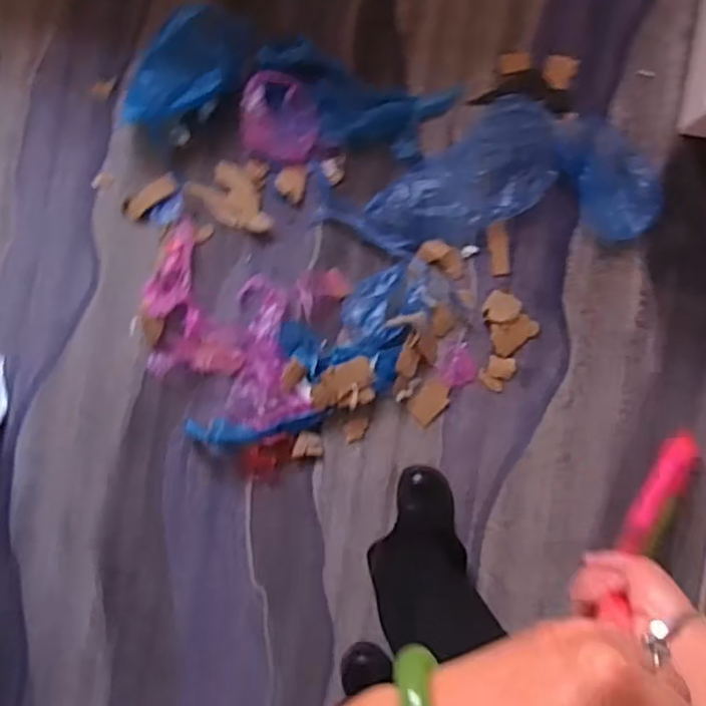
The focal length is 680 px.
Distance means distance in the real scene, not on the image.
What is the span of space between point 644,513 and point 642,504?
0.050 feet

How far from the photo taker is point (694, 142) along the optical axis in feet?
3.901

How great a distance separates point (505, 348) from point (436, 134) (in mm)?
409

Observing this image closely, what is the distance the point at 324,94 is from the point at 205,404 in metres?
0.598

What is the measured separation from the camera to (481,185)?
47.07 inches

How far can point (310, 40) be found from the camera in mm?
1244

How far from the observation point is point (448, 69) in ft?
4.005

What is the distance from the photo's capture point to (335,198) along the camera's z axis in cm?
123.8

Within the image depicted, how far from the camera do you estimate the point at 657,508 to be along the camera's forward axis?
1.128 m

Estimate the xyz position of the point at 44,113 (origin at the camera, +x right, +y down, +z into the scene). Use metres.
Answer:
(-0.583, -0.452, 1.279)

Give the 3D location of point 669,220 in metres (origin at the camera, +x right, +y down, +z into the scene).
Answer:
(0.552, -0.232, 1.181)

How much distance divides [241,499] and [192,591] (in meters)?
0.184

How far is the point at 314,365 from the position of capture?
121.2 cm

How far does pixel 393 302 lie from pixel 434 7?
0.539 metres

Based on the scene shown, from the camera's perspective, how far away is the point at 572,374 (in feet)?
3.920

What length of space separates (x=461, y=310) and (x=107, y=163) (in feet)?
2.324

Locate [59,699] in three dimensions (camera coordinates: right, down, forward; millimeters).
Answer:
(-538, 635, 1241)

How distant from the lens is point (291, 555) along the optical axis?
1.232 metres
